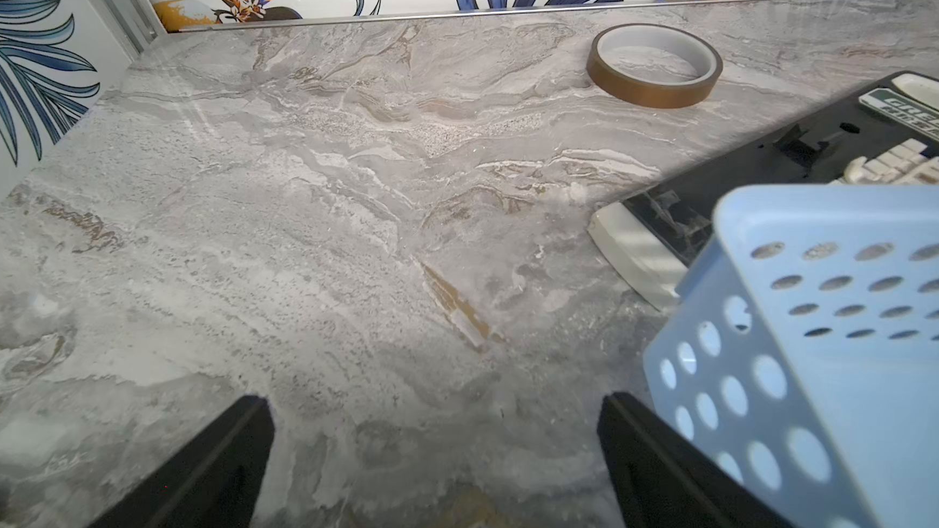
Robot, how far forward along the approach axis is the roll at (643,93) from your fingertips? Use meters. 0.210 meters or so.
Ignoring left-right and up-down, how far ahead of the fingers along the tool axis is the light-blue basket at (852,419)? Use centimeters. Around 2.8 centimeters to go.
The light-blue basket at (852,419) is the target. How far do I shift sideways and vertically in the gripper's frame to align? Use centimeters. It's 15.8 centimeters to the right and 3.9 centimeters down in the gripper's frame.
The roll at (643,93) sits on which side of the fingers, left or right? Looks like right.
